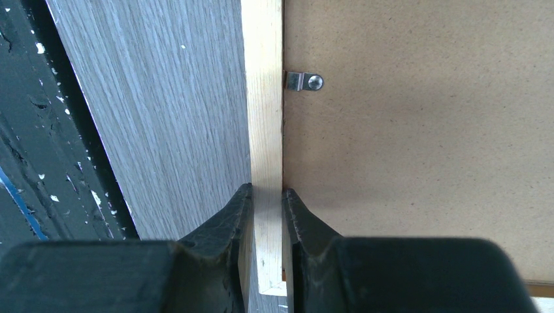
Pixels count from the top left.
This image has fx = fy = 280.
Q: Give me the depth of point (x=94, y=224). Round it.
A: 19 cm
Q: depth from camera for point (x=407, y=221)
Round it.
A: 16 cm
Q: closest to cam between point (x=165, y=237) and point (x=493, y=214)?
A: Point (x=493, y=214)
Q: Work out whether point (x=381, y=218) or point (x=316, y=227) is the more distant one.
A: Point (x=381, y=218)
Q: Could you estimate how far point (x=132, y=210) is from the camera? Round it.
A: 18 cm
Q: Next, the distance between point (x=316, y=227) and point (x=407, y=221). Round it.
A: 9 cm
